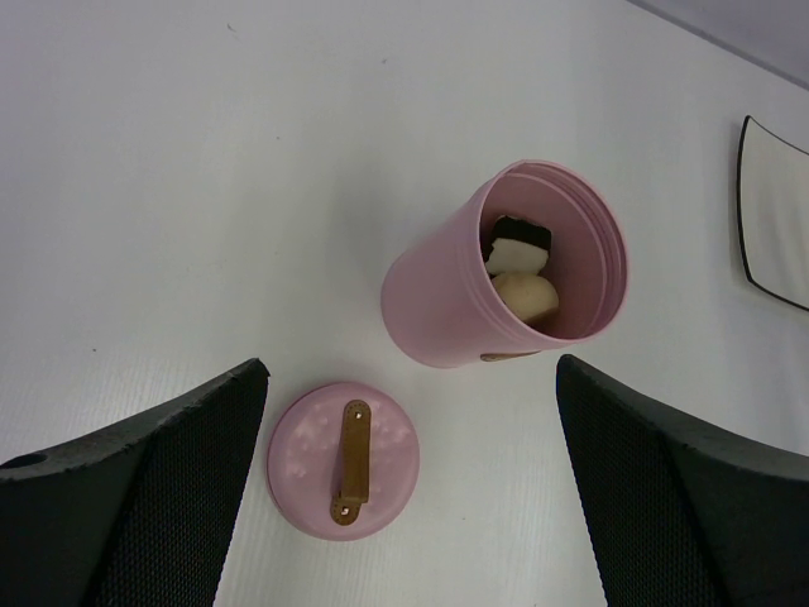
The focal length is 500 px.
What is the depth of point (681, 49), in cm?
59.7
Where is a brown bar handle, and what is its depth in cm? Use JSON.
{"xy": [355, 487], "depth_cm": 32.3}
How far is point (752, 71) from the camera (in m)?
0.642
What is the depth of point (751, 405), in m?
0.521
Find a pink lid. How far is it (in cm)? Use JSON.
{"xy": [305, 462], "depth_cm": 32.7}
